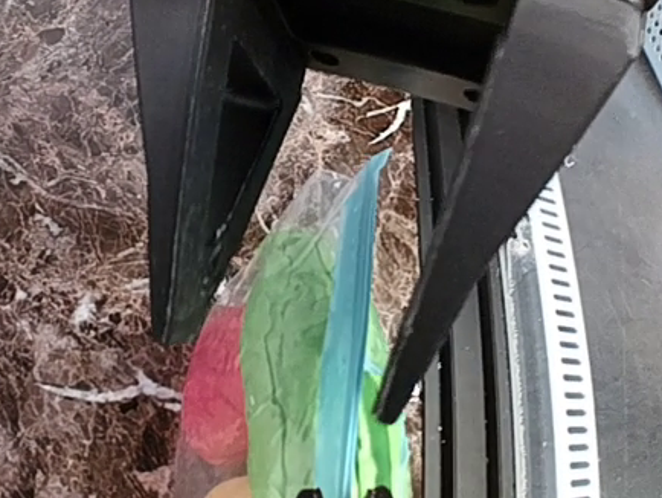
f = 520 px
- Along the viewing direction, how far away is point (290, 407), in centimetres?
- ~12.0 centimetres
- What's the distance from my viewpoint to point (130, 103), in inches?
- ~10.6 inches
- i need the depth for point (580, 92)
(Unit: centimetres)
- ~6.9 centimetres
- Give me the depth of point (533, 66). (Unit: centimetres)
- ~6.9 centimetres
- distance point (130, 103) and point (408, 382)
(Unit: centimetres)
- ~24.2 centimetres
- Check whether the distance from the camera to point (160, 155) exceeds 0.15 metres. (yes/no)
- no
